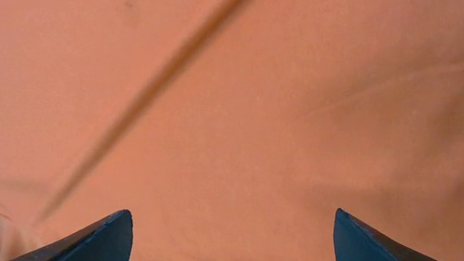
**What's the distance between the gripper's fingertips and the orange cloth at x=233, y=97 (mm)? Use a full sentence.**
Measured at the fingertips, my distance to the orange cloth at x=233, y=97 is 131mm.

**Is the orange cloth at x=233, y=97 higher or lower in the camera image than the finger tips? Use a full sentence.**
The orange cloth at x=233, y=97 is higher in the camera image.

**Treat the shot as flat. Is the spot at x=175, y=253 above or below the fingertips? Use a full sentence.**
In the shot, the spot at x=175, y=253 is below the fingertips.

